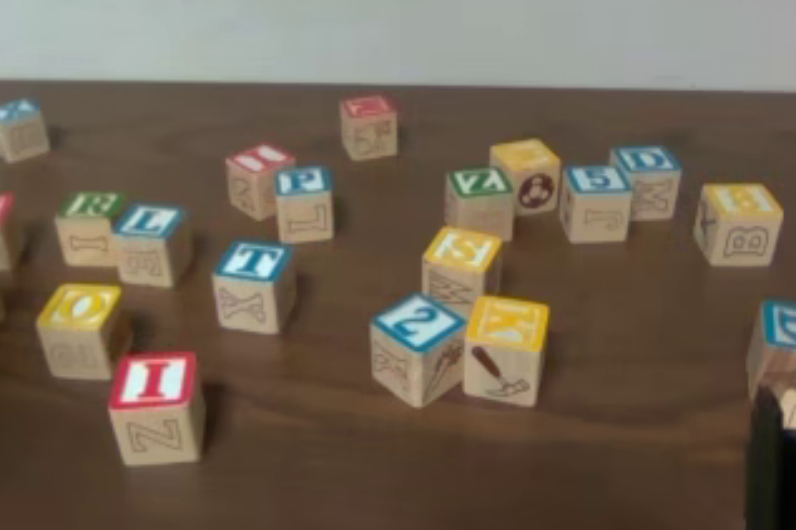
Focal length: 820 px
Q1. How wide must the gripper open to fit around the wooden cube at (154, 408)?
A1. roughly 3.4 centimetres

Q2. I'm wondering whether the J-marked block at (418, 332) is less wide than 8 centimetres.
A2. yes

